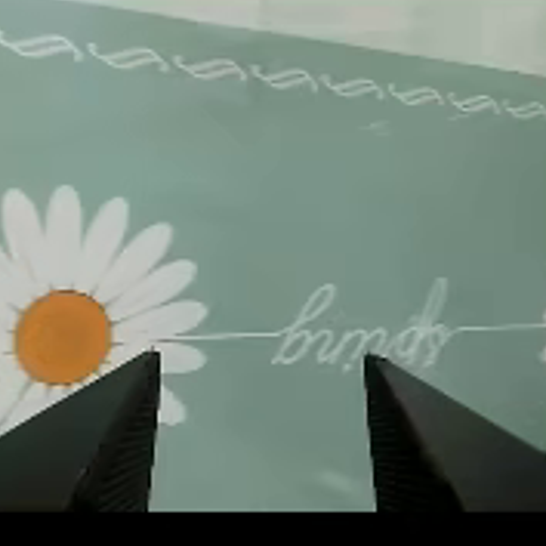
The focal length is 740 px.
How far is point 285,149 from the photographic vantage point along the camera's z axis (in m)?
0.33

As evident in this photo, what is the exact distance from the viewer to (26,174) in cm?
28.2

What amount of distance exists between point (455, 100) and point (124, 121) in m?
0.17

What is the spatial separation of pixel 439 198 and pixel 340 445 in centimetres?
12.9

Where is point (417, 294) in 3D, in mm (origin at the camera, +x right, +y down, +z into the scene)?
(71, 11, 365)

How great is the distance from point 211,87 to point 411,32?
105 mm

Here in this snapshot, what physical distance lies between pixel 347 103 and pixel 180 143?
0.269ft

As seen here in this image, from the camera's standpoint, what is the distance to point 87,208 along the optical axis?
0.962 ft

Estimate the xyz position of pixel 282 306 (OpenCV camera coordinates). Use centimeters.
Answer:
(0.4, 1.5, 33.4)

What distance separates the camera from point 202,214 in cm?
31.4

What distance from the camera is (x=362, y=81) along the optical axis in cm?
34.0

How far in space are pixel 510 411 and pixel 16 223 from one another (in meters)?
0.27

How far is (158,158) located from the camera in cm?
30.3

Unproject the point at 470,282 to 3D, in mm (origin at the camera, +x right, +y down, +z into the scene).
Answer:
(101, 5, 378)

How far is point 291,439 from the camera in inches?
13.44

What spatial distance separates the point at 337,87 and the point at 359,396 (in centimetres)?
14.5

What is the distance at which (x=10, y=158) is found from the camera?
279 millimetres

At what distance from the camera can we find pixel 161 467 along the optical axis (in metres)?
0.31
